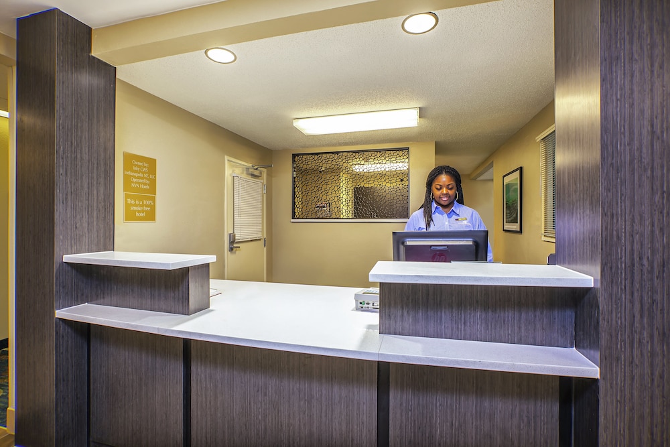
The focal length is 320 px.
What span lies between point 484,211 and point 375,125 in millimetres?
5662

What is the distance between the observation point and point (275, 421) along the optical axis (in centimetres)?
146

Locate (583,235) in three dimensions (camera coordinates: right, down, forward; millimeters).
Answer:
(816, 40, 1044)

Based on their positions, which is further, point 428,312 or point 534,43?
point 534,43

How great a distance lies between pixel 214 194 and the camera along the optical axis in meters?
3.50

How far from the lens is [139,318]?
1520 millimetres

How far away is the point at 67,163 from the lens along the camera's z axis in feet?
5.54

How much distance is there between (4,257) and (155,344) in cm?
286

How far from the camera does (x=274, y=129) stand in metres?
3.75

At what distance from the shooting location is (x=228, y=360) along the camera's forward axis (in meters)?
1.52

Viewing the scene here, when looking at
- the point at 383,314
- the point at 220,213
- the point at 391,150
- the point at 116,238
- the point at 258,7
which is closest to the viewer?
the point at 383,314

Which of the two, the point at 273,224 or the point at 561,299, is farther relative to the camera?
the point at 273,224

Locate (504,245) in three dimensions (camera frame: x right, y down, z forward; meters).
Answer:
(2.40, 0.31, 4.51)

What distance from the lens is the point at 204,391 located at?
5.13 ft

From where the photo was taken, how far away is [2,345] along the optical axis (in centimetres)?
316

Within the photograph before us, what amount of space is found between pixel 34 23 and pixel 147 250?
157 cm

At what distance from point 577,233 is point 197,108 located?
10.3 ft

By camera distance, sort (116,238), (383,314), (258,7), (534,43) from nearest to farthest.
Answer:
(383,314)
(258,7)
(534,43)
(116,238)

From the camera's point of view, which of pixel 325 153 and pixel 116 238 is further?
pixel 325 153

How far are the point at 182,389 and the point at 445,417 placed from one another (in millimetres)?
1237

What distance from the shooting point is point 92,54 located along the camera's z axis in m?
1.83

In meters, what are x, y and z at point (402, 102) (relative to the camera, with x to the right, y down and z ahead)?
(0.60, -1.08, 2.85)

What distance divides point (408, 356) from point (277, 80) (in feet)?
7.15
